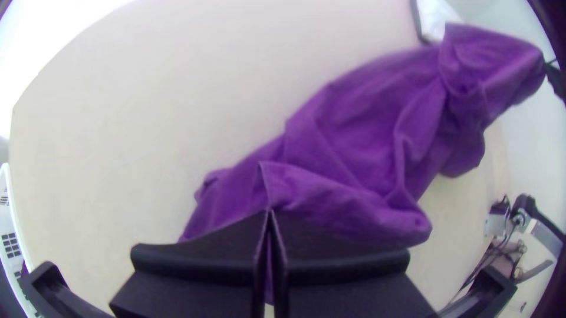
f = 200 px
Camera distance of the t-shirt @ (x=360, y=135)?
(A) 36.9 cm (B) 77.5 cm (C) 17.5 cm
(C) 17.5 cm
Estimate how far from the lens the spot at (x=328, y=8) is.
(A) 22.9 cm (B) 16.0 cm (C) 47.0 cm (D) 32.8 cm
(A) 22.9 cm
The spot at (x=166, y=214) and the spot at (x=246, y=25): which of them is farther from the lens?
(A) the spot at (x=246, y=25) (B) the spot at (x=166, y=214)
(A) the spot at (x=246, y=25)
